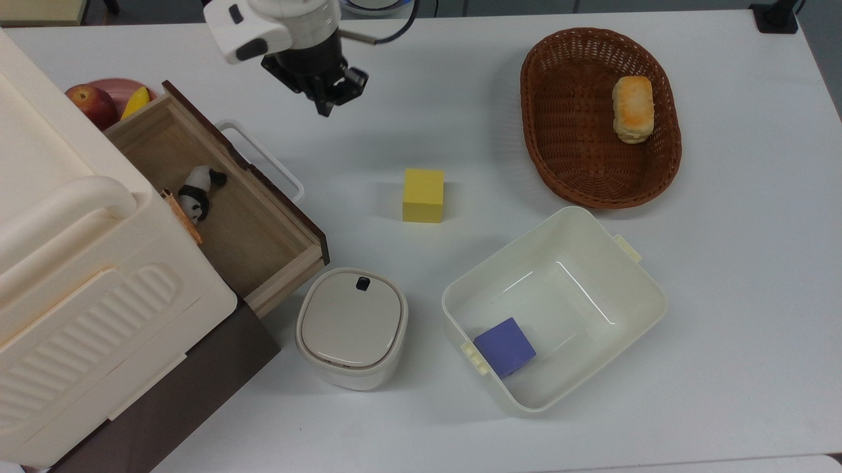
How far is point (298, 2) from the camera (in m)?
0.521
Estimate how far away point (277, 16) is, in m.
0.534
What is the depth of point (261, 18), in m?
0.545
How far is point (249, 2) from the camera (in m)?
0.534
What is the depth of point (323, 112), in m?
0.751
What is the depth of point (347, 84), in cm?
67.9
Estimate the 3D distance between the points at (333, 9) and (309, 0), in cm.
3.9
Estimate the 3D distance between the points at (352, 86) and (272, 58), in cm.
10.2
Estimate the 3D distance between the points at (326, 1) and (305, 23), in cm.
2.8
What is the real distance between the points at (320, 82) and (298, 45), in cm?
9.6
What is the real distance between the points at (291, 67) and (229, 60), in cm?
7.6
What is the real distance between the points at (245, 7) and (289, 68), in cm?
8.5
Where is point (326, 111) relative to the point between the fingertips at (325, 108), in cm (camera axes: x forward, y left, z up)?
-1.1, -0.4, -0.6
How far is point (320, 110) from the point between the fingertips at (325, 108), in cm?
1.5
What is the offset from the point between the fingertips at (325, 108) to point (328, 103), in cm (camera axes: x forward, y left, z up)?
-3.1, -0.9, 0.0
